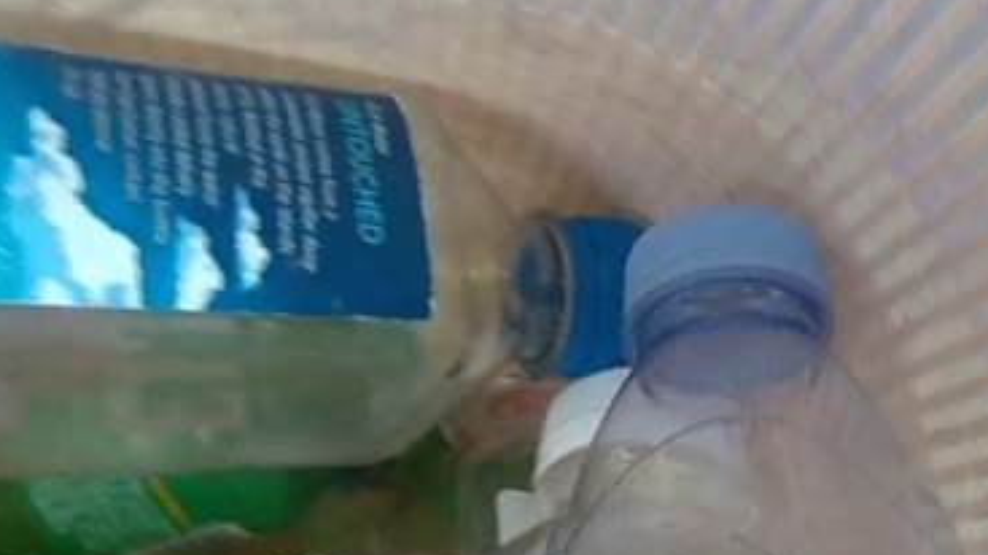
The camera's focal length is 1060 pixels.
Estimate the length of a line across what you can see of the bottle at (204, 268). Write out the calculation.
Real size: about 6.0 cm
Endpoints: (204, 74), (204, 467)
Apparent size = 467 - 74 = 393 px
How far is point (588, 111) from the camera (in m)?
0.17
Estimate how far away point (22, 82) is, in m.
0.13
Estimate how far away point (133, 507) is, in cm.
19.9
